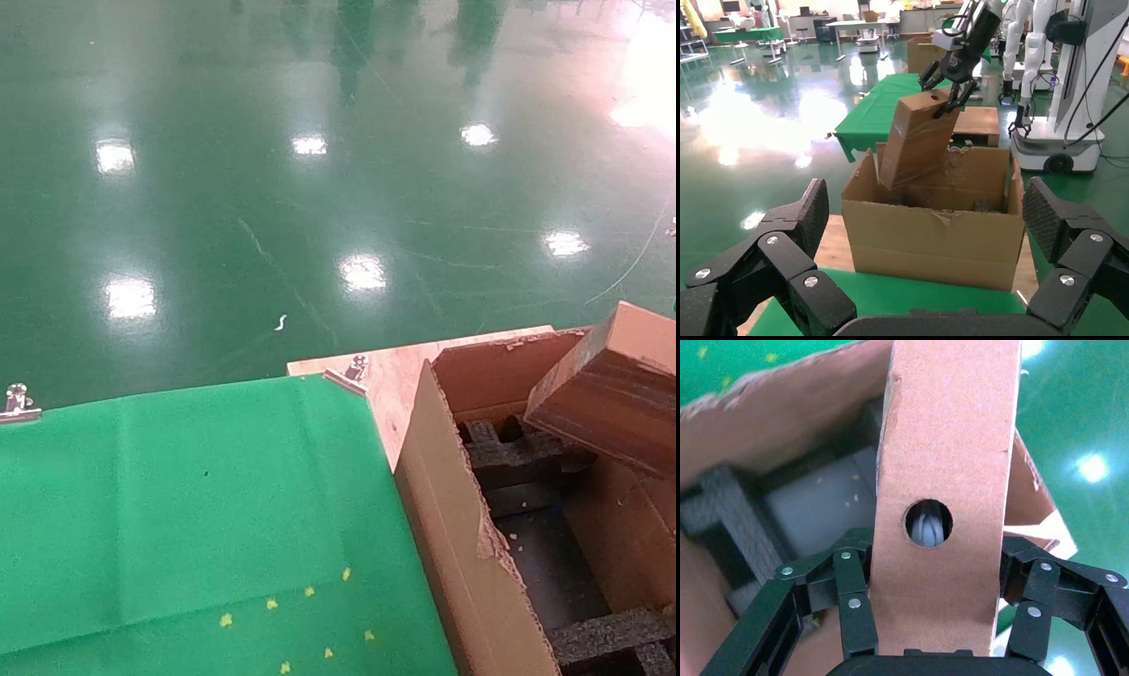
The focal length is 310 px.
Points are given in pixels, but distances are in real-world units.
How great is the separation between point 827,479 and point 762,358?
0.21 meters

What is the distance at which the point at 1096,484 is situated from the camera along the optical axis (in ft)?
1.99

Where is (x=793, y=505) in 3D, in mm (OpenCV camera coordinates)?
(-179, -4, 492)

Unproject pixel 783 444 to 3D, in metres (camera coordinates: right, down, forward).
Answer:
(-0.169, -0.090, 0.427)

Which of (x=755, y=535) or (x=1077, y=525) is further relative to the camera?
(x=1077, y=525)

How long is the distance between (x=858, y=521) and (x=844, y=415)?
17.0 centimetres

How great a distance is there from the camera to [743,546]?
1.319ft

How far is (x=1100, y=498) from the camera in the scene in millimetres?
608

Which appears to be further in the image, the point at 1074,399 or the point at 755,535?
the point at 1074,399

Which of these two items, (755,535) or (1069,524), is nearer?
(755,535)

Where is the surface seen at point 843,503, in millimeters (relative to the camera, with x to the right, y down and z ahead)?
(-102, -8, 509)

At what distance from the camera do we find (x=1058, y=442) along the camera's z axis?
0.59m

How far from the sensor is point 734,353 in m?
0.47

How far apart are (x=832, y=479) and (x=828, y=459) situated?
0.107 feet

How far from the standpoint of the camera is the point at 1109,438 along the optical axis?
2.010 ft

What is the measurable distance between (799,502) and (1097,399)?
0.60 m

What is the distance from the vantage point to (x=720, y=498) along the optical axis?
1.302 feet

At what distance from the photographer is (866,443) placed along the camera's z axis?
20.19 inches

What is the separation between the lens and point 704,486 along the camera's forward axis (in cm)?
39.3

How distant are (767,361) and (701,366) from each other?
96 millimetres

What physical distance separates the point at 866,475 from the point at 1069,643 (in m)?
0.50
